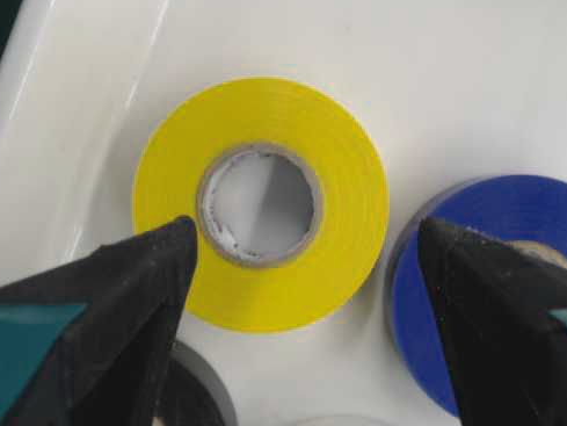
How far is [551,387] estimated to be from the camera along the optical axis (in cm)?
9.8

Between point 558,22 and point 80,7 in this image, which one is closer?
point 80,7

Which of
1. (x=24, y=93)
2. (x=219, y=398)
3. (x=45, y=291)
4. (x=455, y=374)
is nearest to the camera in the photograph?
(x=45, y=291)

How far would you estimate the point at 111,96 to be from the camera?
0.756ft

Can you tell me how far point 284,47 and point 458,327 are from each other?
12.1 centimetres

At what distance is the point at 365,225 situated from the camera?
0.211 metres

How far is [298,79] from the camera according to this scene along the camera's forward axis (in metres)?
0.232

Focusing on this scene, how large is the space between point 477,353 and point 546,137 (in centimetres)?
11.7

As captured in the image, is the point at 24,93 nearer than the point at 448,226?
No

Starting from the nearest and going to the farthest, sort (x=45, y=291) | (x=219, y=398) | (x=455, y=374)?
(x=45, y=291) < (x=455, y=374) < (x=219, y=398)

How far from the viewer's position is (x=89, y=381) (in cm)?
10.4

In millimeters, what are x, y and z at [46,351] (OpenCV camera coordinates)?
(-30, 17, 92)

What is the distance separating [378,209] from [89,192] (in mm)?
92

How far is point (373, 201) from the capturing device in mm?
211

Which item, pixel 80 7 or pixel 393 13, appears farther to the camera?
pixel 393 13

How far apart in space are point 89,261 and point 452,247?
0.219ft

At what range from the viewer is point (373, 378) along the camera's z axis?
234 mm

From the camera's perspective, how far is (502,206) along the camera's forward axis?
21.2 cm

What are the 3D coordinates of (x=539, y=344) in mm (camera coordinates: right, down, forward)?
(35, 18, 102)

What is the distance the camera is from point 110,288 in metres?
0.114

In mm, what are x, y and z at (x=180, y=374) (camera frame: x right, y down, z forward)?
(-30, 47, 217)

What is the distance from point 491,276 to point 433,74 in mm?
124
